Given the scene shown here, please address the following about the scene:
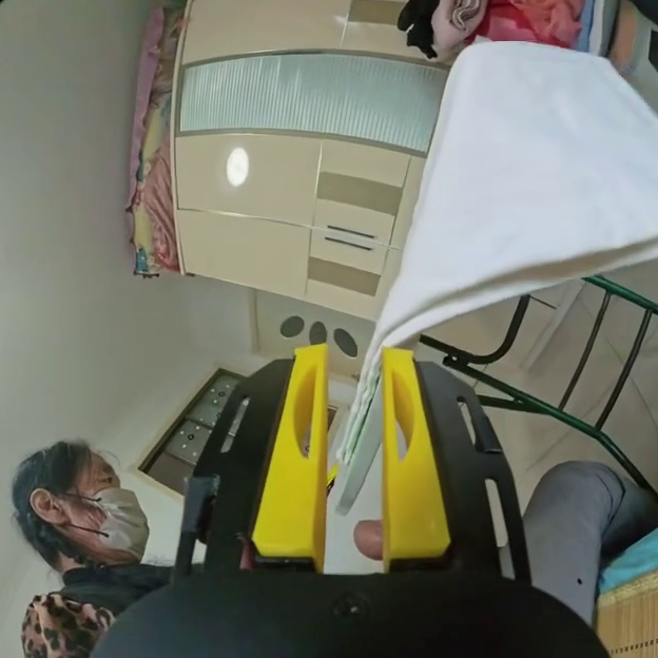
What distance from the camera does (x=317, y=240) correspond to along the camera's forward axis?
72.07 inches

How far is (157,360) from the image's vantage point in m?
3.19

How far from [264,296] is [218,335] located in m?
0.87

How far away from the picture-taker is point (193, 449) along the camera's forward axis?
2.78 meters

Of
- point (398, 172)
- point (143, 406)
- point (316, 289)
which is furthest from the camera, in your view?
point (143, 406)

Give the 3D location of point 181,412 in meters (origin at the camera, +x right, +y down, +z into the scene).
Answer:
(-1.652, 0.856, 3.031)

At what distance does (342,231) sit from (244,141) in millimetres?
816

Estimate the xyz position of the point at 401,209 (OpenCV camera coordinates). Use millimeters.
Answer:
(375, -664, 1567)

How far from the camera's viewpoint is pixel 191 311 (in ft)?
11.46

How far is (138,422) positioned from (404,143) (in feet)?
11.21

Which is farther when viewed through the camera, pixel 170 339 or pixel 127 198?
pixel 170 339

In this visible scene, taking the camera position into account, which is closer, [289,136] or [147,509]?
[289,136]

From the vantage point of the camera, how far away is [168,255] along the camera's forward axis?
7.324 ft

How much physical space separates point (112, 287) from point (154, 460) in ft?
5.66

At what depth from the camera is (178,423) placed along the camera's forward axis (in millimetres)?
2965

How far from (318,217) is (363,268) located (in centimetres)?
40.3

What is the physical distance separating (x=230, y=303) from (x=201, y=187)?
5.098ft

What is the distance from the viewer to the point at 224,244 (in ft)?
6.72

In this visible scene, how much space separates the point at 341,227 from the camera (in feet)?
5.70

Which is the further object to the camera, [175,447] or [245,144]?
[175,447]

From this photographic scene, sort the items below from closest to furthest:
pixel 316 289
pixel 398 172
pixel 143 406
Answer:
pixel 398 172
pixel 316 289
pixel 143 406

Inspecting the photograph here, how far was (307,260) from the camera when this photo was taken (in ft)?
6.33

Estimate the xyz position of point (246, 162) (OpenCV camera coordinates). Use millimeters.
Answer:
(-511, -1018, 1687)
